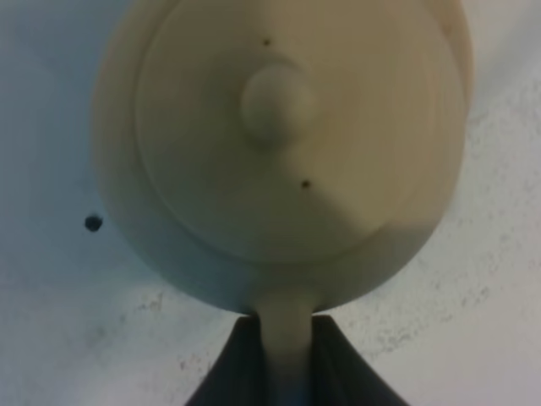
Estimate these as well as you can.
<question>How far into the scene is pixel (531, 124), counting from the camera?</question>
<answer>approximately 17.7 cm</answer>
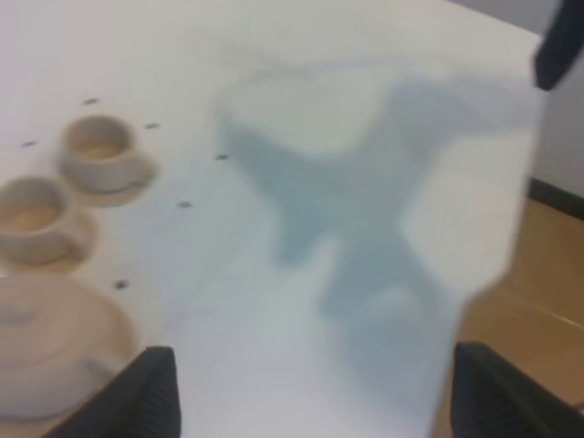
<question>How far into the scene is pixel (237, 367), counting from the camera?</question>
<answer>approximately 35.3 cm</answer>
